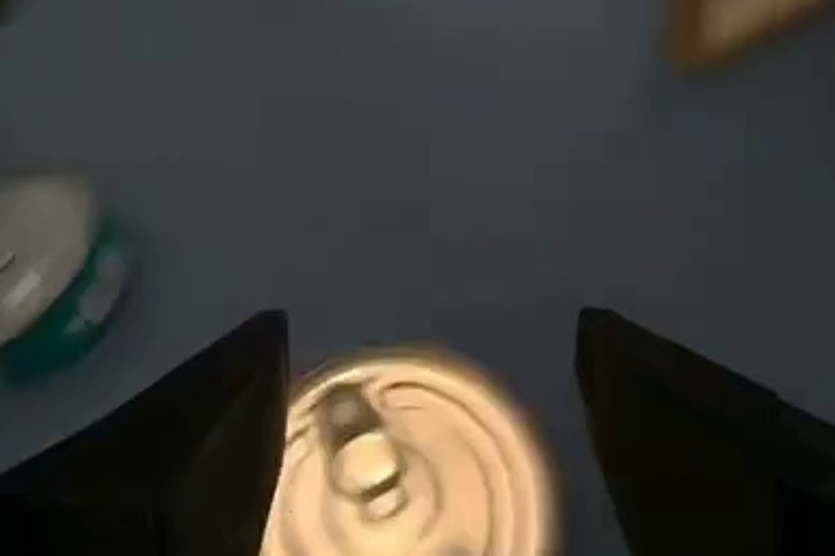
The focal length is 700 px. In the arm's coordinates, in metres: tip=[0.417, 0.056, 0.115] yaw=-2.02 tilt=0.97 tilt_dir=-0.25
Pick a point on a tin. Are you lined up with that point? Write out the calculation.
Tin: at (394, 481)
Going straight down, the gripper lands at: (499, 461)
Offset right in the picture ≈ -0.027 m
Offset up in the picture ≈ -0.004 m
Picture right, in the arm's axes = (cos(yaw), sin(yaw)) = (cos(-2.02), sin(-2.02)) = (-0.434, -0.901)
Picture up, in the arm's axes = (-sin(yaw), cos(yaw)) = (0.901, -0.434)
Move = offset right × picture right + offset up × picture up = -0.027 × (-0.434, -0.901) + (-0.004) × (0.901, -0.434) = (0.008, 0.026) m
New position = tip + move = (0.417, 0.056) + (0.008, 0.026) = (0.425, 0.082) m
Length of the move = √(0.008² + 0.026²) = 0.027 m
Lined up (within 0.02 m)? 0.027 ≥ 0.02, so no
